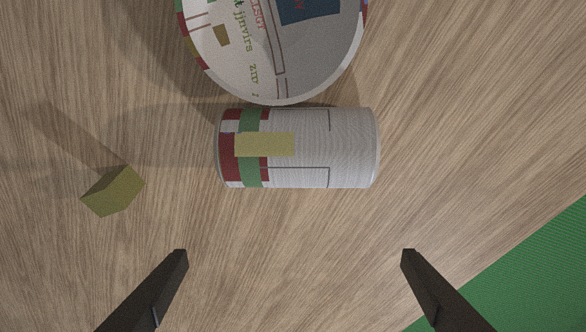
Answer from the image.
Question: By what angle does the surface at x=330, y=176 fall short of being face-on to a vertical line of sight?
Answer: ~8 deg

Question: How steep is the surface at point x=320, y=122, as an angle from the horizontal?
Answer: ~66 deg

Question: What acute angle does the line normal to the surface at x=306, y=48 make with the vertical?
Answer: ~35 deg

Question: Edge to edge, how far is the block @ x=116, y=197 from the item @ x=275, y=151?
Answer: ~4in

